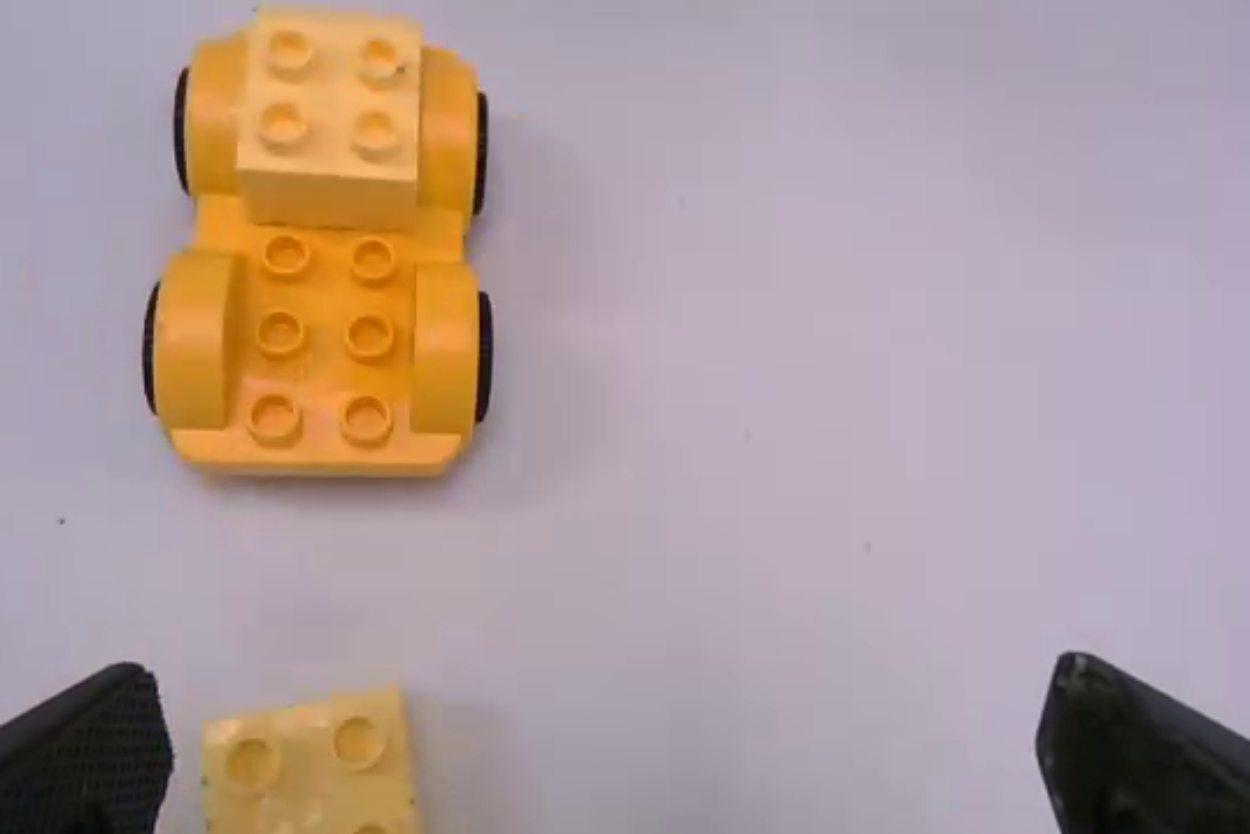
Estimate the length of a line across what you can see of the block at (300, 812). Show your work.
Physical size ≈ 3.2 cm
Edge pixels: (205, 820), (418, 804)
Size in the image = sqrt((418 - 205)^2 + (820 - 804)^2) = 214 px
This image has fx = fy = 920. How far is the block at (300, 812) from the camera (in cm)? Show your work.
Depth = focal length * physical size / size in the image = 920 * 3.2 / 214 = 13.8 cm
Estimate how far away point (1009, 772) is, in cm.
18.9
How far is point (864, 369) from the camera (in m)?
0.216
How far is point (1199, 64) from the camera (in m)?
0.284
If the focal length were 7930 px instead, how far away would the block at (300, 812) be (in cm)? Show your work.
Depth = focal length * physical size / size in the image = 7930 * 3.2 / 214 = 118.6 cm
